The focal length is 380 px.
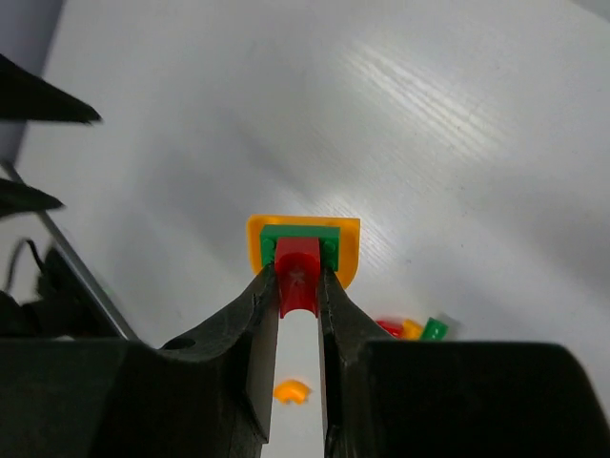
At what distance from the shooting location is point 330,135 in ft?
1.073

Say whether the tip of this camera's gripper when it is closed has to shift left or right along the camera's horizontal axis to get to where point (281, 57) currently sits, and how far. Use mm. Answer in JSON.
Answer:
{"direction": "left", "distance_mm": 23}

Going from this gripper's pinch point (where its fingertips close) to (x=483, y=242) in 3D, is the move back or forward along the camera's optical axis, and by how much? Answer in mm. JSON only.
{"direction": "forward", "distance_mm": 128}

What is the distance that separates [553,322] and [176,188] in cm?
37.6

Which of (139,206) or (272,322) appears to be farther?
(139,206)

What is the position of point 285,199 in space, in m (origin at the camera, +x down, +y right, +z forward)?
(-0.026, -0.026, 0.355)

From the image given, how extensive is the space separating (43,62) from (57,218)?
0.232m

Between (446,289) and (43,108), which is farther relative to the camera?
(446,289)

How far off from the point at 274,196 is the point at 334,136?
8.1cm

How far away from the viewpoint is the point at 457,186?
0.282 m

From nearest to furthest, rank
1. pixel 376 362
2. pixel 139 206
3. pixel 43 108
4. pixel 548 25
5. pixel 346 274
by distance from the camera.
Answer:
pixel 376 362 < pixel 346 274 < pixel 43 108 < pixel 548 25 < pixel 139 206

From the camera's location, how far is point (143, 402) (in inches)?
1.26

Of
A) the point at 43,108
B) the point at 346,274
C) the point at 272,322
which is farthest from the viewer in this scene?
the point at 43,108

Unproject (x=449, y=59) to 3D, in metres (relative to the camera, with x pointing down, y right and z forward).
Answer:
(-0.124, 0.101, 0.276)

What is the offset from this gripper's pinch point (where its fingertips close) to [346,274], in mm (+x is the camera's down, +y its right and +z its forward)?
(2, 20, 12)

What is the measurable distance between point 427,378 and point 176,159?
426mm

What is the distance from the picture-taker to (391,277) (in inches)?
12.35

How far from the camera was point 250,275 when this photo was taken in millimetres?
384

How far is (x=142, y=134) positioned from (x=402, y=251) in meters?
0.330

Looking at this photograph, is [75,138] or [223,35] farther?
[75,138]

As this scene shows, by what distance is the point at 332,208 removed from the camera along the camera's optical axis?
1.092ft

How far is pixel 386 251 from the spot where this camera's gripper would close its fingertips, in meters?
0.177

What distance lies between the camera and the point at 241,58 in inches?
14.28

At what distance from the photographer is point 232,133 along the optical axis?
1.235 feet

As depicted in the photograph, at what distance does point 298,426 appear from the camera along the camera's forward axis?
6.5cm

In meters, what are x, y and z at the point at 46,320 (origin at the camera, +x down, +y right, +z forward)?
(0.119, -0.341, 0.474)

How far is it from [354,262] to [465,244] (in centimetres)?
15.7
